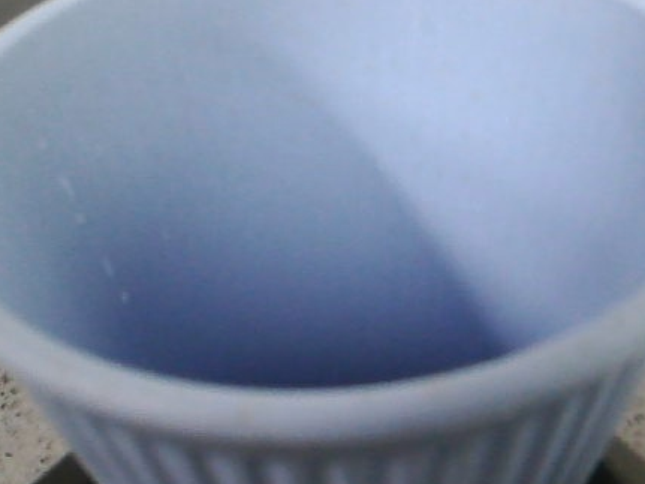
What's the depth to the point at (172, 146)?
0.107 metres.
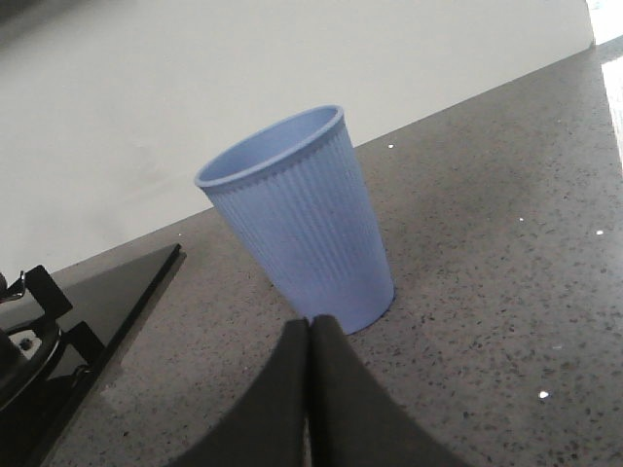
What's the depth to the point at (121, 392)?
0.308 metres.
